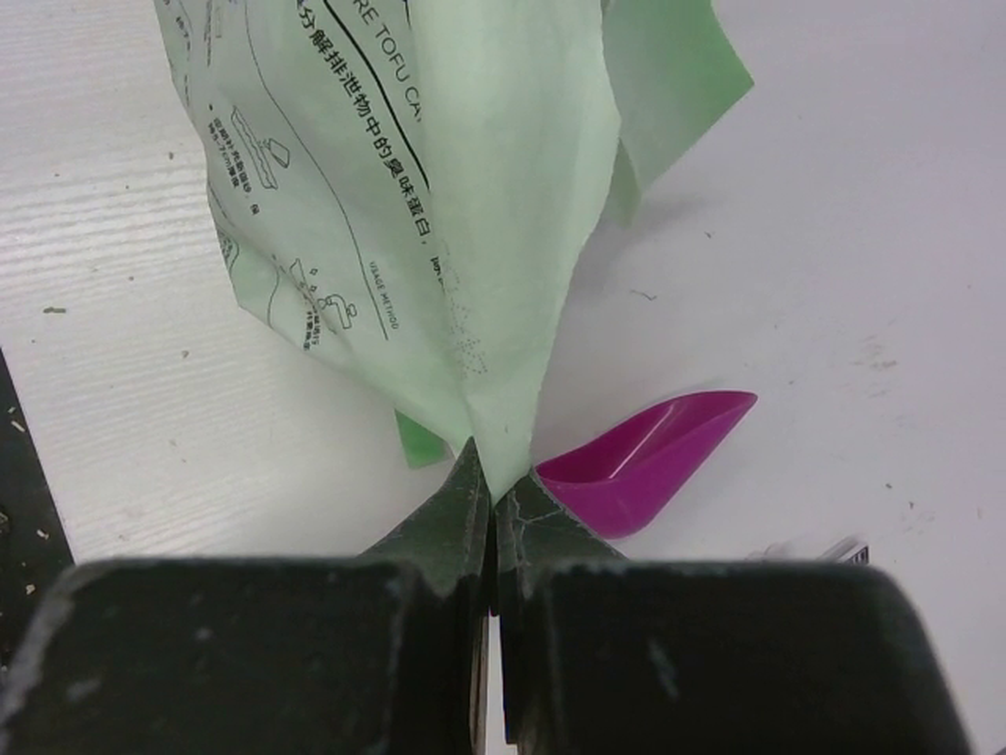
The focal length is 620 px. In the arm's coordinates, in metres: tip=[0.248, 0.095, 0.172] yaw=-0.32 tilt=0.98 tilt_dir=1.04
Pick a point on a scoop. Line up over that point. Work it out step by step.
Scoop: pixel (616, 480)
Where the gripper would land: (398, 432)
Offset right in the picture ~ 0.090 m
Offset up in the picture ~ -0.021 m
Picture right, in the arm's axes = (cos(yaw), sin(yaw)) = (cos(-0.32), sin(-0.32)) = (0.949, -0.315)
Picture up, in the arm's axes = (-sin(yaw), cos(yaw)) = (0.315, 0.949)
Move = offset right * picture right + offset up * picture up = 0.090 * (0.949, -0.315) + (-0.021) * (0.315, 0.949) = (0.079, -0.048) m
Target = tip + move = (0.248, 0.095) + (0.079, -0.048) = (0.327, 0.047) m
Distance to move = sqrt(0.079**2 + (-0.048)**2) = 0.092 m
Already lined up (within 0.02 m)? 0.092 >= 0.02, so no
